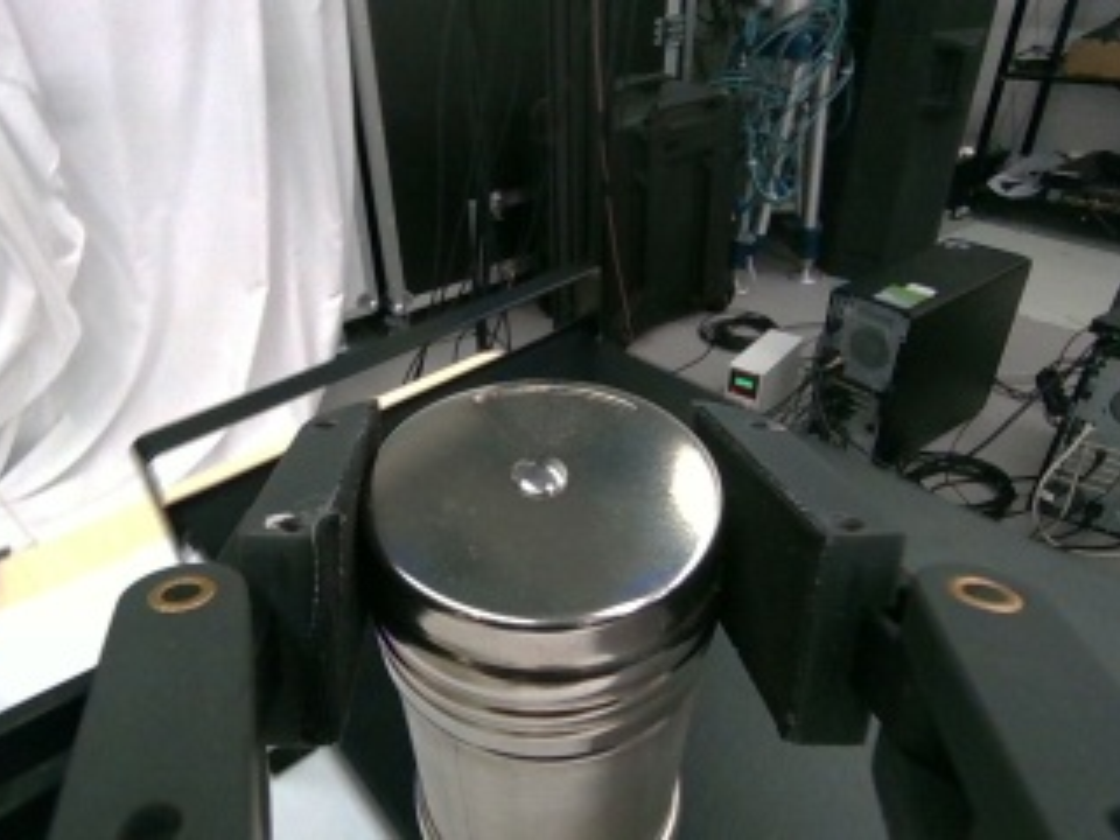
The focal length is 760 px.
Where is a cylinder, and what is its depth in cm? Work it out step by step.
Position in the image: (544, 505)
Edges: (376, 610), (712, 610)
Size in pixels = 712 - 376 = 336 px
True size ≈ 3.2 cm
Depth = focal length × true size / size in pixels = 760 × 3.2 / 336 = 7.2 cm
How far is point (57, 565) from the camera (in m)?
0.495
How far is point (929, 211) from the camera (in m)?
2.110
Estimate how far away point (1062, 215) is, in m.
2.340
